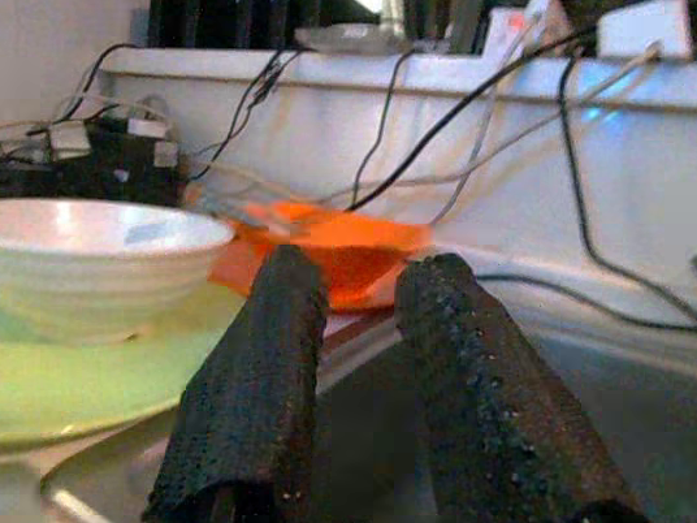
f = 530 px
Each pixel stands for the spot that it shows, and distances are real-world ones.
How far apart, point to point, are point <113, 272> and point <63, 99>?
70 centimeters

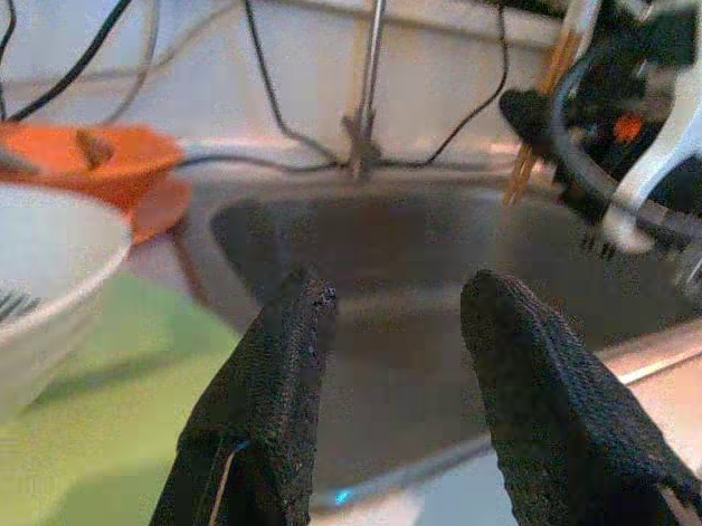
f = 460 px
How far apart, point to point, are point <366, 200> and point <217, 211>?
20 centimeters

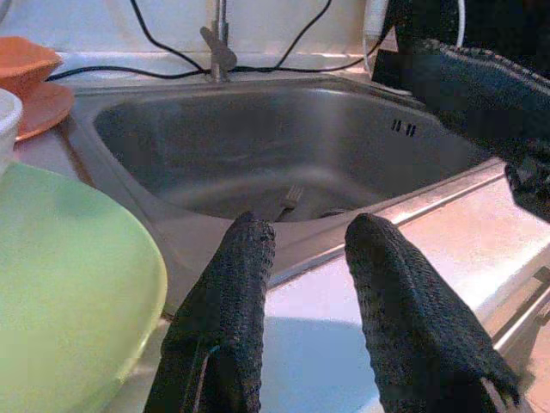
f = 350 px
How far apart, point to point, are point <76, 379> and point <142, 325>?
3 centimeters

